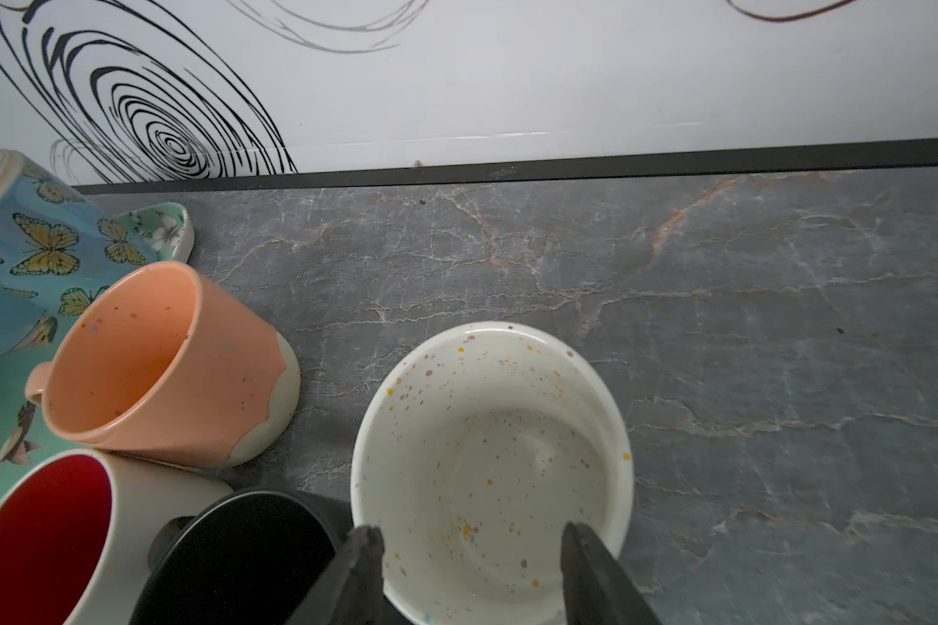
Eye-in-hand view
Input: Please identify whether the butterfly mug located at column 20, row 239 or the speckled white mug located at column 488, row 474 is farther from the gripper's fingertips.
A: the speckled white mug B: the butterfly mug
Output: B: the butterfly mug
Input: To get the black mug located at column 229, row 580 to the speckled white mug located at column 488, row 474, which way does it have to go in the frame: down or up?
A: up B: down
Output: A: up
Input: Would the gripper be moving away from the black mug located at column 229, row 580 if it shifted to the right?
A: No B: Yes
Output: B: Yes
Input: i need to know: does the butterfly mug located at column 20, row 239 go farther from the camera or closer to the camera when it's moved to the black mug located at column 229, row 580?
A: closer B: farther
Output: A: closer
